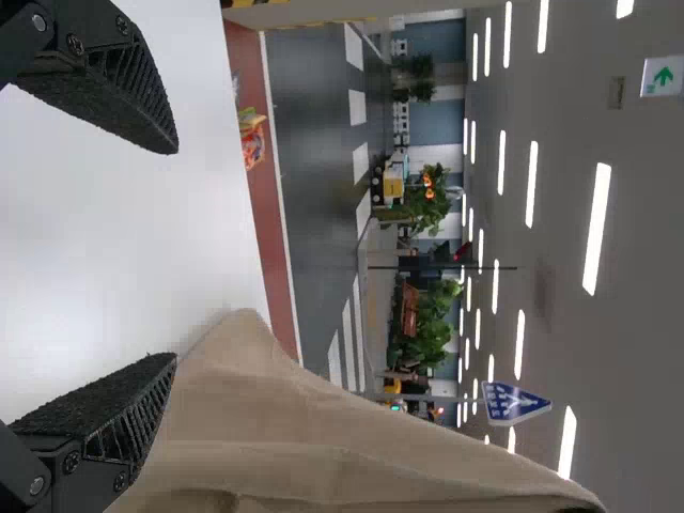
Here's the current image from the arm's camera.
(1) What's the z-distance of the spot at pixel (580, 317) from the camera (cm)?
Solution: 444.2 cm.
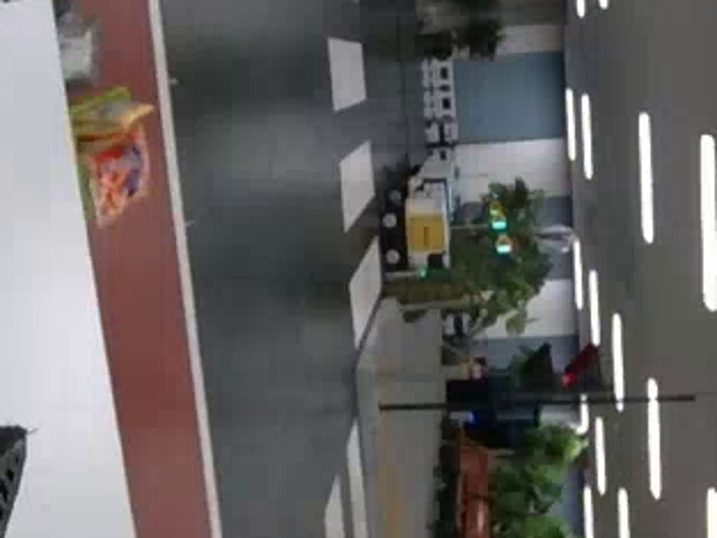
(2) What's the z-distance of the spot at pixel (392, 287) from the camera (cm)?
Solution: 896.2 cm.
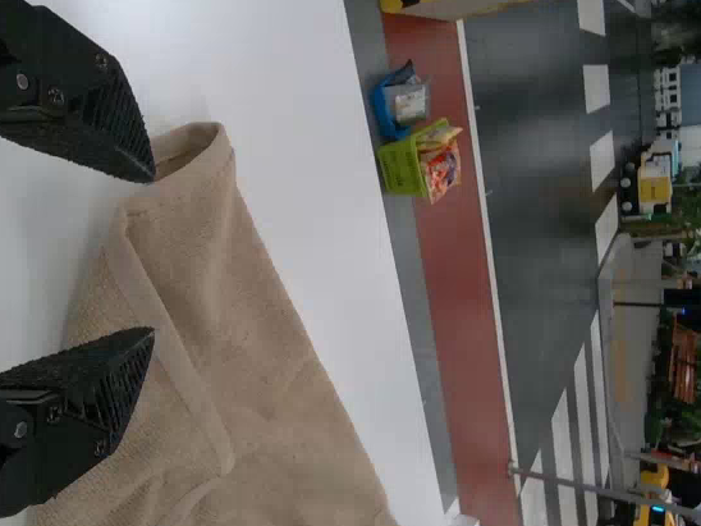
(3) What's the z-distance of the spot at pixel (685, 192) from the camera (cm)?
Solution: 807.0 cm.
